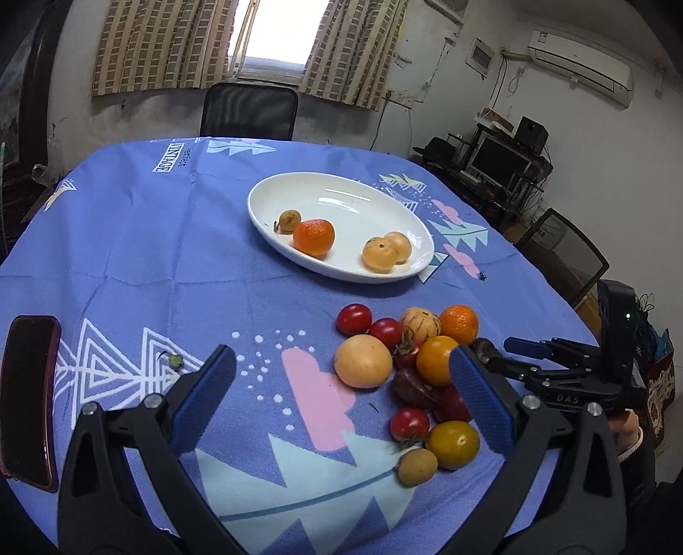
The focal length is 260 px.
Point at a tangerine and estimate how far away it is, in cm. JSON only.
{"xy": [314, 235], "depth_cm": 27.2}
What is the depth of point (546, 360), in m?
0.271
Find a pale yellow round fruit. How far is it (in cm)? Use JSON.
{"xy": [363, 363], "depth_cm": 18.5}
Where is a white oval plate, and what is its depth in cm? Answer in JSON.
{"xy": [359, 211], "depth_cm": 42.1}
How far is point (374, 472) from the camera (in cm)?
14.0
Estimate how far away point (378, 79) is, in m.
1.117
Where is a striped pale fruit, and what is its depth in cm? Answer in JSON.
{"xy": [421, 324], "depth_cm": 22.5}
